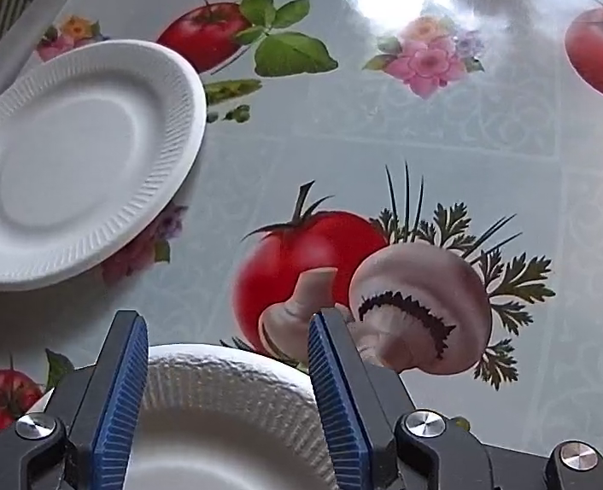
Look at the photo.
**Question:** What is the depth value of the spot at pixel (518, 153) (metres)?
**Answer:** 0.204 m

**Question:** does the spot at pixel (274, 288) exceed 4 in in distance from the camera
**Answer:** Yes

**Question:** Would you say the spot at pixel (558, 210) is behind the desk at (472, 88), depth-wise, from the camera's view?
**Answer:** No

